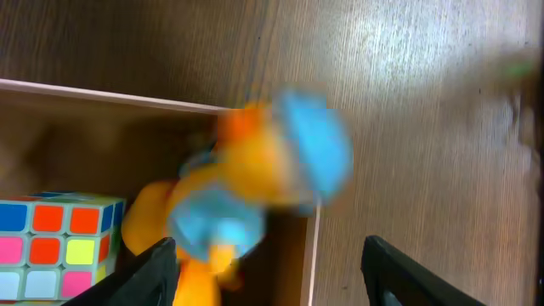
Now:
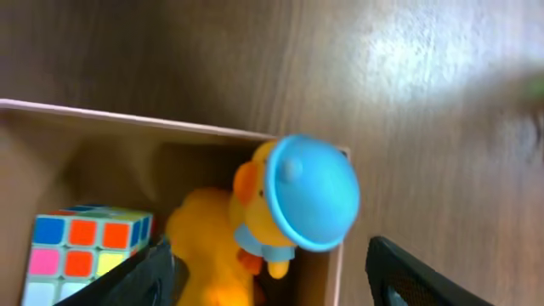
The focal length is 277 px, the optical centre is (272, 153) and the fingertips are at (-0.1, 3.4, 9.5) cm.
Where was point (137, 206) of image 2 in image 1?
[106, 191]
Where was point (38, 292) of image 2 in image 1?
[3, 282]
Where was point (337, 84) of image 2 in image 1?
[317, 64]
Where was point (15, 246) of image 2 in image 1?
out of view
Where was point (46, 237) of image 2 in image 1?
[8, 224]
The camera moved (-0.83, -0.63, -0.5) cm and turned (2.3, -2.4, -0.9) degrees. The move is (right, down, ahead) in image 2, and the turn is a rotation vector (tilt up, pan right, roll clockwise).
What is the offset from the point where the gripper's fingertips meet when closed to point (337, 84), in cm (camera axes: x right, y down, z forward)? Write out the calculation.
In image 1: (317, 64)
Lens distortion: small
Corrected for the turn = (317, 64) rotated by (-2.3, 2.4, 0.9) degrees = (330, 76)
Parallax in y = 76 - 84 = -8 px, too small to triangulate
Estimated depth ≈ 26.2 cm
Right of the camera = (x - centre x) * depth / focal length = (337 - 272) * 26.2 / 277 = 6.1 cm
Down from the camera = (y - centre y) * depth / focal length = (84 - 153) * 26.2 / 277 = -6.5 cm
Offset = (right, down, depth) - fingertips = (6.1, -6.5, 26.2) - (-0.1, 3.4, 9.5) = (6.2, -9.9, 16.7) cm
Between the fingers? no
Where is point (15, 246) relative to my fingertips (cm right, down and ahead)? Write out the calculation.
In image 1: out of view, so can't triangulate
Estimated depth ≈ 16.5 cm
Right of the camera ≈ -15.5 cm
Down from the camera ≈ 5.6 cm
Offset = (right, down, depth) - fingertips = (-15.5, 5.6, 16.5) - (-0.1, 3.4, 9.5) = (-15.4, 2.2, 7.0) cm
Between the fingers? no
